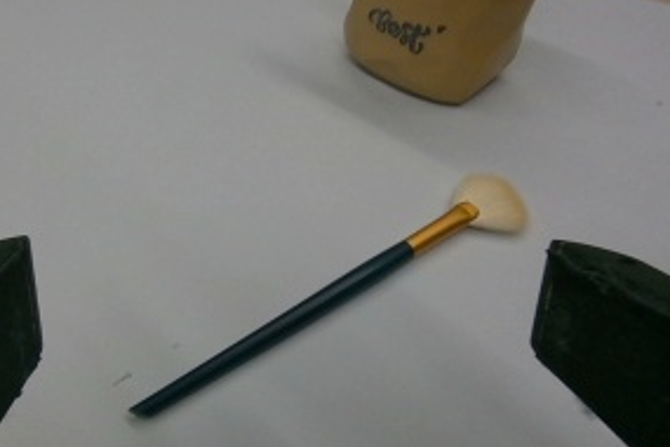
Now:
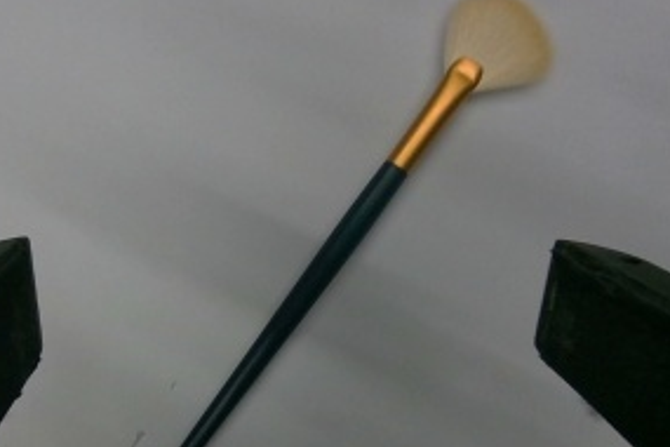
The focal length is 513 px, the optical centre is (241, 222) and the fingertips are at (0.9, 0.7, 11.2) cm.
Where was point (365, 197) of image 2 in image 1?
[381, 256]
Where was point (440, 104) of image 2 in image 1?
[447, 221]
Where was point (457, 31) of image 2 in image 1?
[464, 188]
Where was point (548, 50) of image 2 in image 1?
[526, 216]
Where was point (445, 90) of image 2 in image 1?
[451, 215]
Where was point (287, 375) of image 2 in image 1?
[278, 366]
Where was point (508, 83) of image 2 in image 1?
[496, 227]
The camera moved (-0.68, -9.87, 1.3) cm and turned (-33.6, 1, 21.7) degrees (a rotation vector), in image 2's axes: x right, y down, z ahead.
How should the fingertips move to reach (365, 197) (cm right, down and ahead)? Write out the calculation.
Same point in image 1: (381, 256)
Lens distortion: small
Without the rotation = (381, 256) rotated by (33.6, -1, -21.7) degrees = (334, -131)
Disparity in y = -131 − 197 = -328 px
Pixels from centre = -131 − 222 = -353 px
Depth = (focal length × move down − pixels from centre × move ahead) ÷ disparity = (513 × (-9.87) − (-353) × 1.3) ÷ (-328) = (-5063.31 − (-458.9)) ÷ (-328) = -4604.41 ÷ (-328) = 14.0 cm
Right of the camera = (x − centre x) × depth ÷ focal length = (365 − 241) × 14.0 ÷ 513 = 3.4 cm
Down from the camera = (y − centre y) × depth ÷ focal length = (197 − 222) × 14.0 ÷ 513 = -0.7 cm
From the fingertips = (right, down, depth) − fingertips = (3.4, -0.7, 14.0) − (0.9, 0.7, 11.2) = (2.5, -1.4, 2.8) cm
Between the fingers? no
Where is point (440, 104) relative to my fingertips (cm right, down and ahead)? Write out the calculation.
Same point in image 1: (447, 221)
Lens distortion: small
Without the rotation = (447, 221) rotated by (33.6, -1, -21.7) degrees = (402, -216)
Disparity in y = -216 − 104 = -320 px
Pixels from centre = -216 − 222 = -438 px
Depth = (focal length × move down − pixels from centre × move ahead) ÷ disparity = (513 × (-9.87) − (-438) × 1.3) ÷ (-320) = (-5063.31 − (-569.4)) ÷ (-320) = -4493.91 ÷ (-320) = 14.0 cm
Right of the camera = (x − centre x) × depth ÷ focal length = (440 − 241) × 14.0 ÷ 513 = 5.4 cm
Down from the camera = (y − centre y) × depth ÷ focal length = (104 − 222) × 14.0 ÷ 513 = -3.2 cm
From the fingertips = (right, down, depth) − fingertips = (5.4, -3.2, 14.0) − (0.9, 0.7, 11.2) = (4.5, -3.9, 2.8) cm
Between the fingers? no
